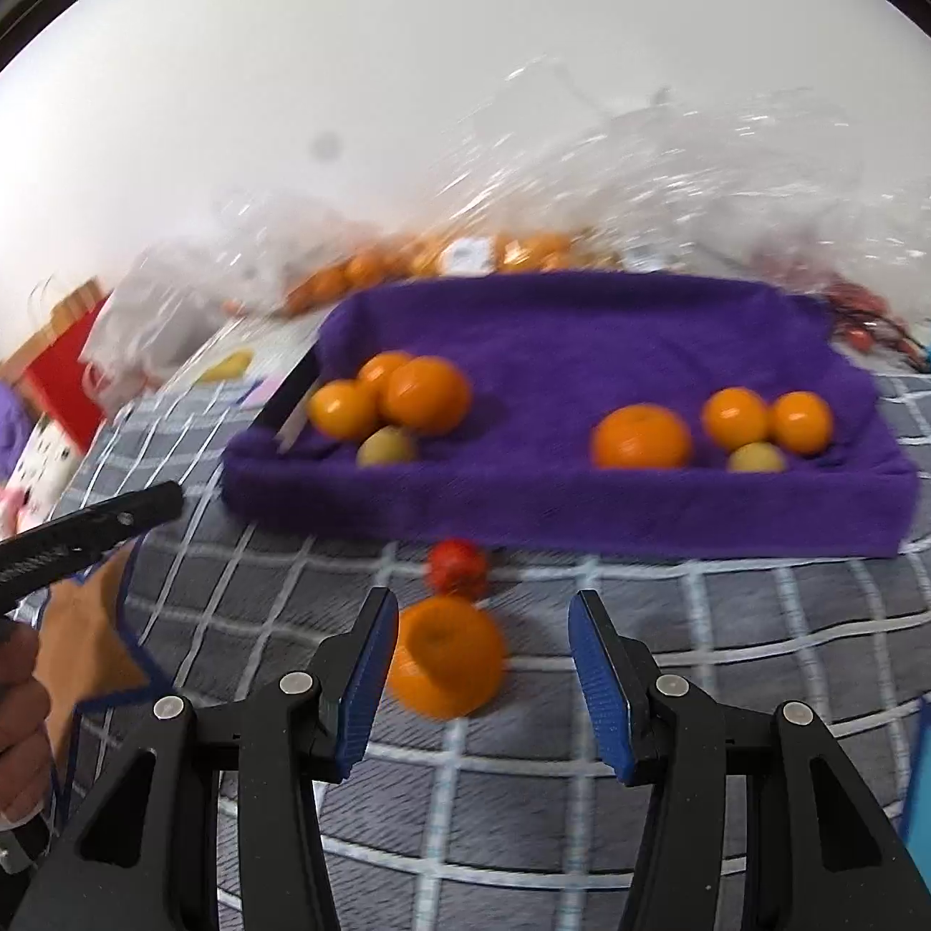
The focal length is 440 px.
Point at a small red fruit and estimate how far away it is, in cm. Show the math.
Pixel: (455, 563)
Opposite edges: (427, 566), (487, 571)
Size in pixels = √((487 - 427)² + (571 - 566)²) = 60 px
Physical size ≈ 2.2 cm
Distance = focal length · physical size / size in pixels = 440 · 2.2 / 60 = 16.1 cm
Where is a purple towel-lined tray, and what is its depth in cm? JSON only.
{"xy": [558, 350], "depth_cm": 27.3}
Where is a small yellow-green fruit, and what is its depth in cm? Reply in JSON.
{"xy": [758, 457], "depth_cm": 16.3}
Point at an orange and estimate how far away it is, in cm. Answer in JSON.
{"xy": [638, 435], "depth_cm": 16.9}
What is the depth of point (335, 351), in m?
0.27
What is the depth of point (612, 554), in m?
0.17
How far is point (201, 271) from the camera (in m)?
0.30
